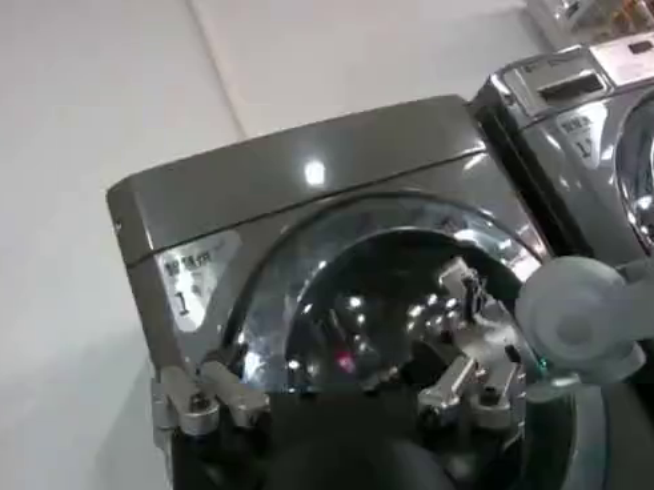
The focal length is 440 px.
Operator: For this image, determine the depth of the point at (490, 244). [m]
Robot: 0.702 m.
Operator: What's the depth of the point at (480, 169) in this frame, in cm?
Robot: 78.5 cm.
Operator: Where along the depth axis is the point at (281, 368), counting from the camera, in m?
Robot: 0.540 m.
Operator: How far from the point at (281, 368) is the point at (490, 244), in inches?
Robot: 15.2 in.
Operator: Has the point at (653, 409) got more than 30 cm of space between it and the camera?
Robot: Yes.
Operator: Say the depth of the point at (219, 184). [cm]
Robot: 66.4 cm.
